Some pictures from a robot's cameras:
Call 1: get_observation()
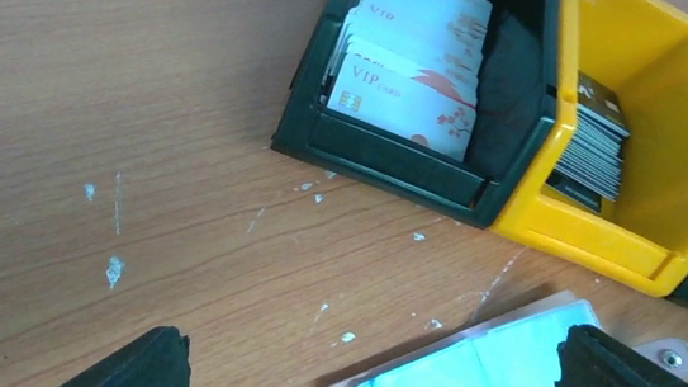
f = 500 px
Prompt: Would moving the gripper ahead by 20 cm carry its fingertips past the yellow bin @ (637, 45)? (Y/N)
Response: N

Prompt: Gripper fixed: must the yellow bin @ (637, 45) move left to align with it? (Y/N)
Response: Y

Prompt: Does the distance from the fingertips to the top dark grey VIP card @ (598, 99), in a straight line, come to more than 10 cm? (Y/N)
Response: Y

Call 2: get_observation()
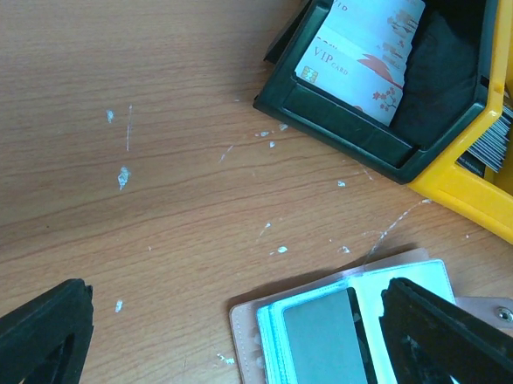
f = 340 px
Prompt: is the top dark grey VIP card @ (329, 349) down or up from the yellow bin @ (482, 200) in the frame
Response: down

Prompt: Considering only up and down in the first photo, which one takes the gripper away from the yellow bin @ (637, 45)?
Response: down

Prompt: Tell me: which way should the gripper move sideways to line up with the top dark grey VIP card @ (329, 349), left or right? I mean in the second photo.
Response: right

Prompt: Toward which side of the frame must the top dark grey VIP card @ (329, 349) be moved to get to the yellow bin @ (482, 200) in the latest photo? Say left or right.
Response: right

